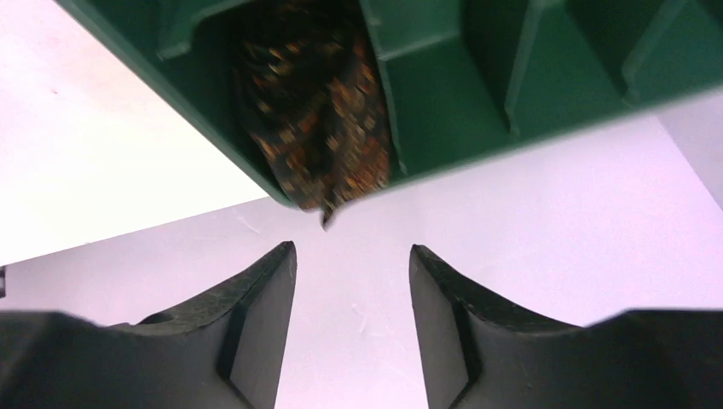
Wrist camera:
### Question for the scene: gripper goes 2 cm ahead in its facing direction — is the pinched fabric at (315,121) still beyond it?
yep

### Question for the scene: gripper goes 6 cm ahead in its facing direction — is the green tray at (508,72) still beyond it?
yep

### What is the lateral distance, with direction, from the gripper tips to the pinched fabric (cm)?
1.3 to the left

